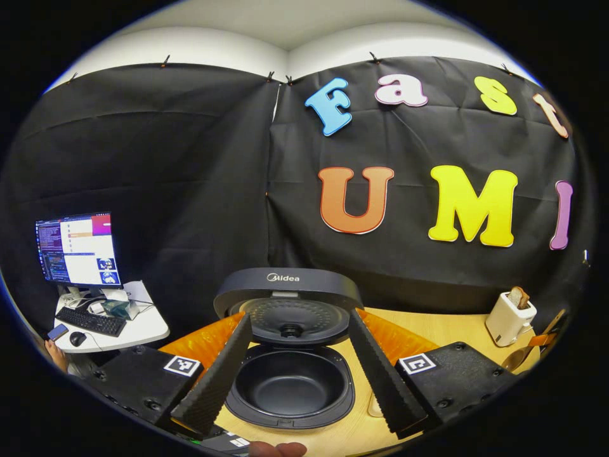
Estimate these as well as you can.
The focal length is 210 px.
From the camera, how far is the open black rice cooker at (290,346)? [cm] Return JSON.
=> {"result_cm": 30.3}
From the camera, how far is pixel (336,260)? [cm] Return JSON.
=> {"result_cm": 79.1}
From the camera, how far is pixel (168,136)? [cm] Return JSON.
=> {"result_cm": 62.5}
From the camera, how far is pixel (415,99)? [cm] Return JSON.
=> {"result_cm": 53.1}
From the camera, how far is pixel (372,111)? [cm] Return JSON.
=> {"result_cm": 67.9}
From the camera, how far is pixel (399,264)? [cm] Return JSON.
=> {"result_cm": 63.8}
